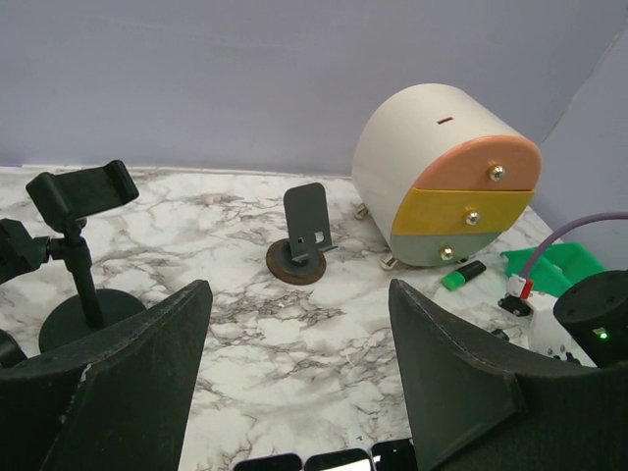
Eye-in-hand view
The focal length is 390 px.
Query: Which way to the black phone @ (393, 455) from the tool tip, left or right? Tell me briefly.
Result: Looks like right.
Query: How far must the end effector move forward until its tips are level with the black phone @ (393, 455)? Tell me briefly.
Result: Close to 5 millimetres.
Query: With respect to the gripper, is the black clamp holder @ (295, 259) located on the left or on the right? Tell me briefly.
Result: Looks like left.
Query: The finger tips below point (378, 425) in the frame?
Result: No.
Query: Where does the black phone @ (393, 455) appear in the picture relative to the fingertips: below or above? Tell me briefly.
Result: The black phone @ (393, 455) appears below the fingertips in the picture.
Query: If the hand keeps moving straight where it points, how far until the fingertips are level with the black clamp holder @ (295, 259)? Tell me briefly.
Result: Looks like 242 millimetres.
